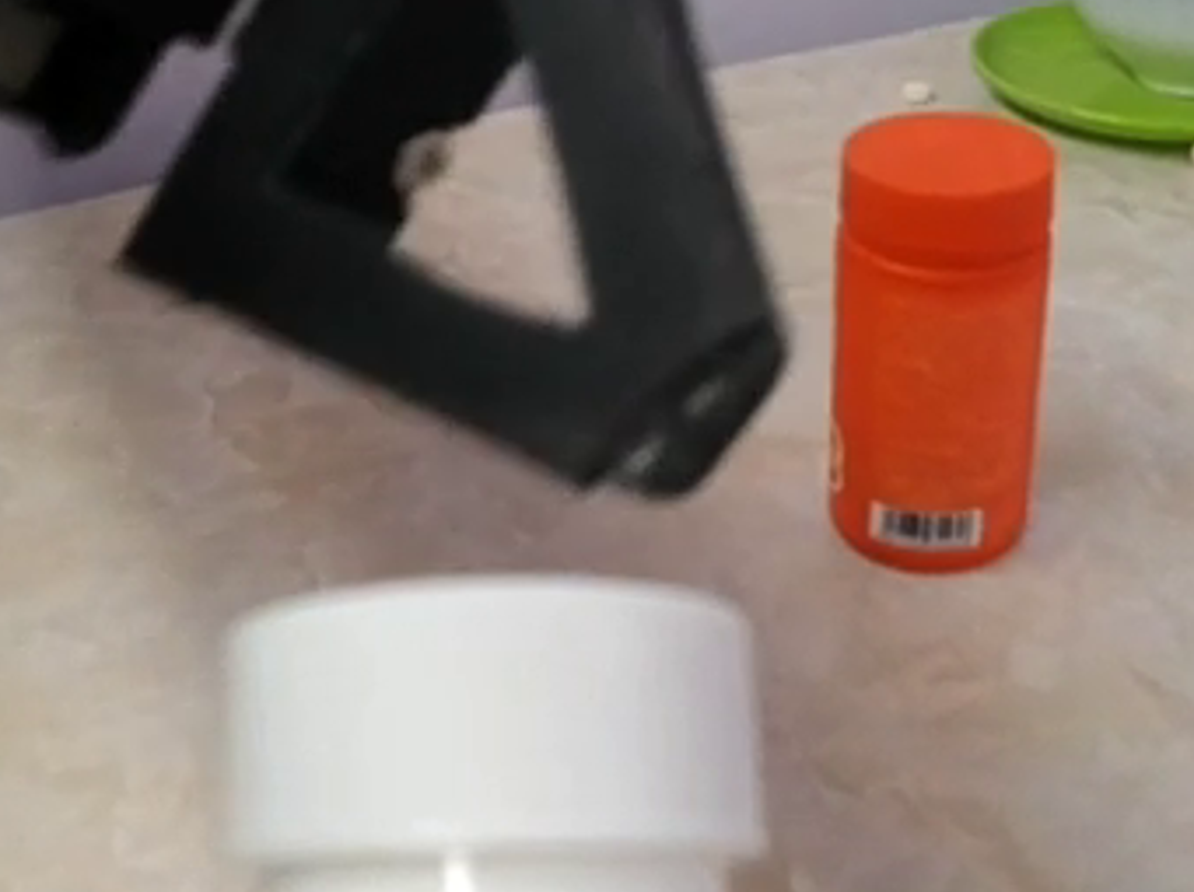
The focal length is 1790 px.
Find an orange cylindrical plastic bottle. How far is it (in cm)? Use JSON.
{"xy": [950, 190], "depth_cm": 39.7}
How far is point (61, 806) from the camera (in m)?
0.40
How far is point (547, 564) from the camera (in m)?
0.47
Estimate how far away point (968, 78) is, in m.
0.74
